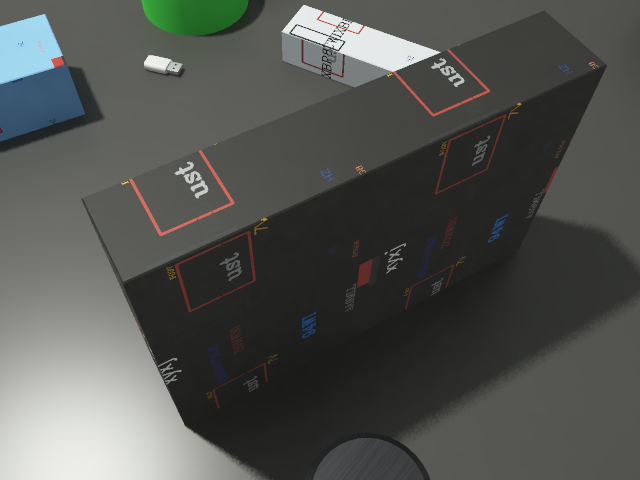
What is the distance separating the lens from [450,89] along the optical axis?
0.388 metres

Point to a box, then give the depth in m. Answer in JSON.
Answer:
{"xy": [342, 209], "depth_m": 0.368}

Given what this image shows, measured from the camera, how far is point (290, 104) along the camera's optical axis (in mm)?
654

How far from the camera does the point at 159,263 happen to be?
12.66 inches

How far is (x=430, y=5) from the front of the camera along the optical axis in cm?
73.8

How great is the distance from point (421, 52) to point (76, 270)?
0.362 metres

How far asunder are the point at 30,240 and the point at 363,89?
0.326m

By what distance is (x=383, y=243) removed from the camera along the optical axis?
0.426 m

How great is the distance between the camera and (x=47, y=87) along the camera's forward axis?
59.9 centimetres

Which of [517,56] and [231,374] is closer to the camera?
[517,56]

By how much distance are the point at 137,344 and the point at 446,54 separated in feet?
0.991

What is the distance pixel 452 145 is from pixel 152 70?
39.2 cm

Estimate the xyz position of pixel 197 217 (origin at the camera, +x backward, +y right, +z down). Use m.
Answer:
(-0.336, -0.060, -0.011)

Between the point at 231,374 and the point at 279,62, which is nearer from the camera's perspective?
the point at 231,374

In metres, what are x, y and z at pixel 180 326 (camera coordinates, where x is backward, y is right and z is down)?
(-0.372, -0.075, 0.047)

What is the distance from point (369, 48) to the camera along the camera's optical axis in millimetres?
644

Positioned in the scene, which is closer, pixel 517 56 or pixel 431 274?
pixel 517 56

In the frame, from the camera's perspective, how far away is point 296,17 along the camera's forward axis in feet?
2.185
